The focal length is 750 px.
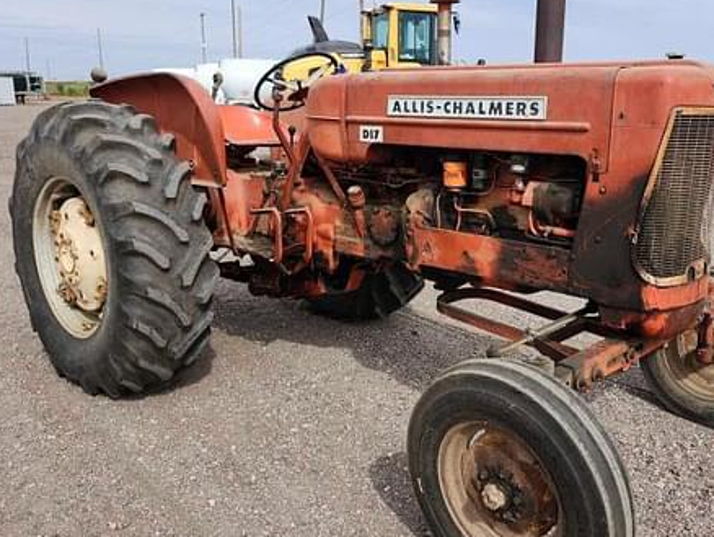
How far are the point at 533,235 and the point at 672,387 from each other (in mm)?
1266

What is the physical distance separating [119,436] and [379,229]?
148 cm

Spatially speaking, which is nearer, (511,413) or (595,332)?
(511,413)

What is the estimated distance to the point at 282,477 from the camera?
10.1 ft

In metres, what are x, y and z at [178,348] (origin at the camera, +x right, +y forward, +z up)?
(-0.80, 3.48, -0.36)

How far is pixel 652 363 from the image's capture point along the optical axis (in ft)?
11.8

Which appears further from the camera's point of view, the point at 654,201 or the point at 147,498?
the point at 147,498

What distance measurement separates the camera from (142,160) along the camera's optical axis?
3500 mm

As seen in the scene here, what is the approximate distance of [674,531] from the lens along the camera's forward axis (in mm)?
2648

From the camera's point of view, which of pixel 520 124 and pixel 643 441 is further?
pixel 643 441

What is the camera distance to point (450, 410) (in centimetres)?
242

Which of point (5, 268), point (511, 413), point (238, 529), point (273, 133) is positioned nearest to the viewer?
point (511, 413)

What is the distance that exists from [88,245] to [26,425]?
0.89 metres

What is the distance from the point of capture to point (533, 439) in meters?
2.20

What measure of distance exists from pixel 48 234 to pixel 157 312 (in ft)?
3.81

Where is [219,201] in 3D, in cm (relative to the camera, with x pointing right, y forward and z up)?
(-72, 402, 35)

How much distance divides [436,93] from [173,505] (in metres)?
1.89

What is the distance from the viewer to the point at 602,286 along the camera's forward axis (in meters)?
2.67

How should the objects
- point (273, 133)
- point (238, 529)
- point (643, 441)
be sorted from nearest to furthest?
point (238, 529), point (643, 441), point (273, 133)

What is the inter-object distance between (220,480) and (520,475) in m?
1.30

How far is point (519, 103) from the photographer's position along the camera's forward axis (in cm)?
275

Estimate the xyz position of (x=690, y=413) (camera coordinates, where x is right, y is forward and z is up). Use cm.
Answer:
(159, 347, -69)

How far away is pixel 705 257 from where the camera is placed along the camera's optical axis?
2.79m
